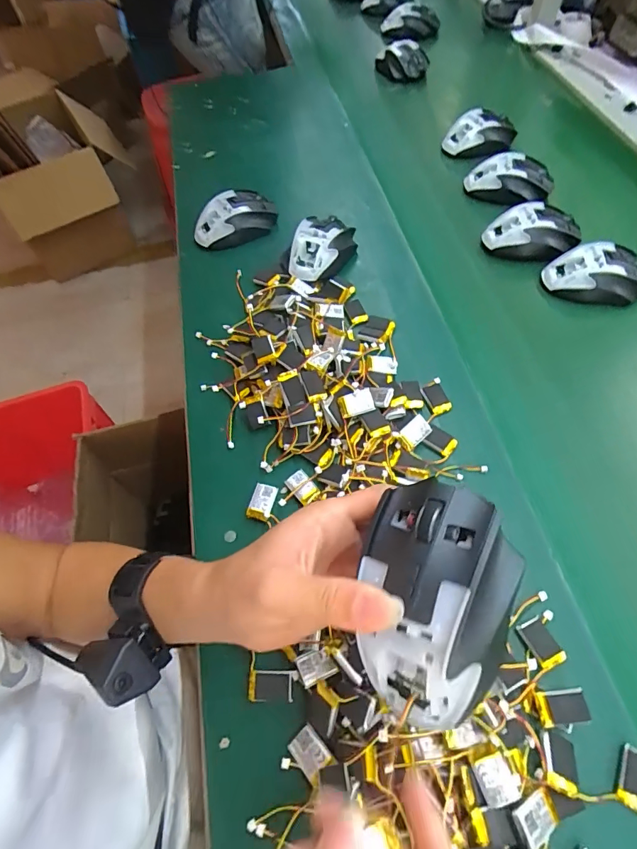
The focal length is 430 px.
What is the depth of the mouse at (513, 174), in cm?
61.6
